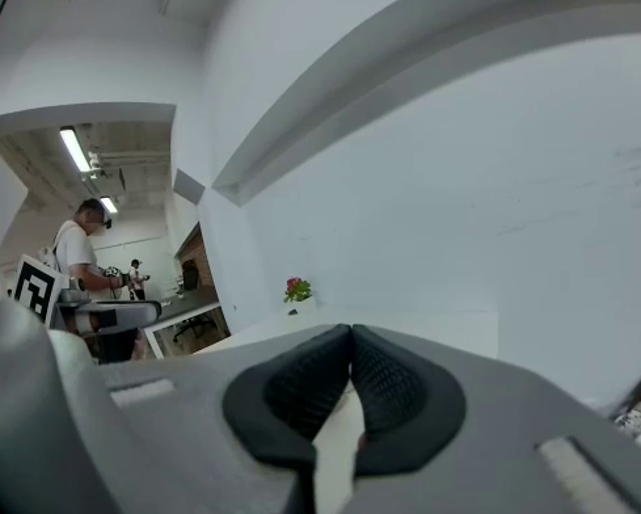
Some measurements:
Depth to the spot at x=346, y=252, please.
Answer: That's 0.682 m.
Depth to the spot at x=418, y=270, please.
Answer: That's 0.507 m.
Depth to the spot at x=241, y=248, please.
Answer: That's 1.249 m.
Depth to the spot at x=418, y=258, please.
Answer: That's 0.498 m.
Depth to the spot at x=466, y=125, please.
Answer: That's 0.314 m.
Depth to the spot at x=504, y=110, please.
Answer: That's 0.242 m.
